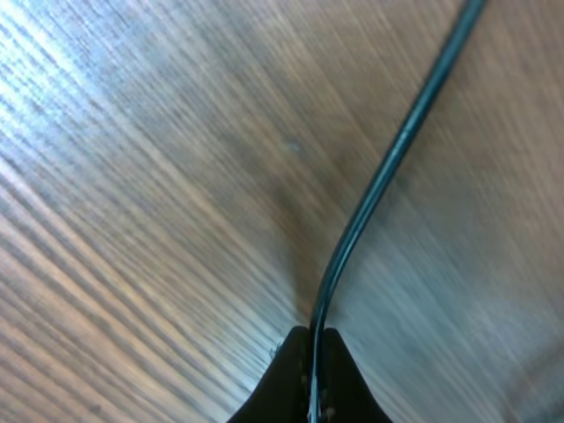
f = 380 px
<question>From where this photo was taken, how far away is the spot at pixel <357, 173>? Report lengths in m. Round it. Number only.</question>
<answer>0.08</answer>
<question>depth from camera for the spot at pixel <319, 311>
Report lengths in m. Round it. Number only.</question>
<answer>0.10</answer>
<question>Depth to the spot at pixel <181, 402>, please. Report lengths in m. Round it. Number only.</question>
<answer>0.12</answer>
